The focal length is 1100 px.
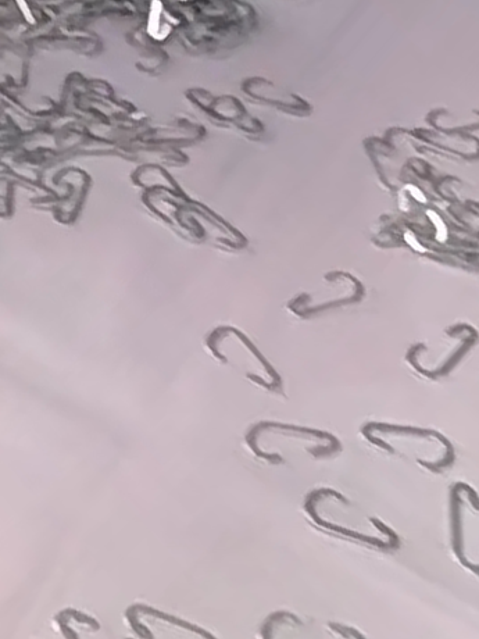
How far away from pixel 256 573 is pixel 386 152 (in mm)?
228

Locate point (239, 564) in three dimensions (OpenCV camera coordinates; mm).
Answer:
(-1, 91, 424)

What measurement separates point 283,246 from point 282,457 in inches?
4.17

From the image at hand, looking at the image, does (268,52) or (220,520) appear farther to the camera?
(268,52)

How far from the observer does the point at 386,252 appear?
51.2cm

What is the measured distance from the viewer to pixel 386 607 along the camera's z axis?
420 millimetres

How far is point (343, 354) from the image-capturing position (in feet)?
1.581

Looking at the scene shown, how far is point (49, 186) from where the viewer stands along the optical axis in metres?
0.518

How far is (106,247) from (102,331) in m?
0.046

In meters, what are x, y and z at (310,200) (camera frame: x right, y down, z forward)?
(0.034, -0.057, 0.525)

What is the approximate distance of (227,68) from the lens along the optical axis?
57.1cm

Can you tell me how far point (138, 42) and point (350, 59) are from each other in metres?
0.115

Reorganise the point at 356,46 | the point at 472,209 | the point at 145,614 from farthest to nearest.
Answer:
the point at 356,46 > the point at 472,209 > the point at 145,614

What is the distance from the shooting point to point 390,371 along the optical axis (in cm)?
47.8

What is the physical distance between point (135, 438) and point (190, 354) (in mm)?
44

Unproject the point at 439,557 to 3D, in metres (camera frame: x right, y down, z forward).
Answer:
(0.075, 0.089, 0.434)

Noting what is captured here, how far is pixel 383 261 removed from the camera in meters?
0.510

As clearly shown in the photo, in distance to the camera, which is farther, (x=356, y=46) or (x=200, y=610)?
(x=356, y=46)

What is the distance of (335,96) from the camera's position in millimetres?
571

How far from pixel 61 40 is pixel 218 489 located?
10.46 inches

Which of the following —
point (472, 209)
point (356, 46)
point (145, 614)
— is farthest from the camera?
point (356, 46)

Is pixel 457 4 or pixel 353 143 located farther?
pixel 457 4

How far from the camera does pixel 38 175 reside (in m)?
0.520
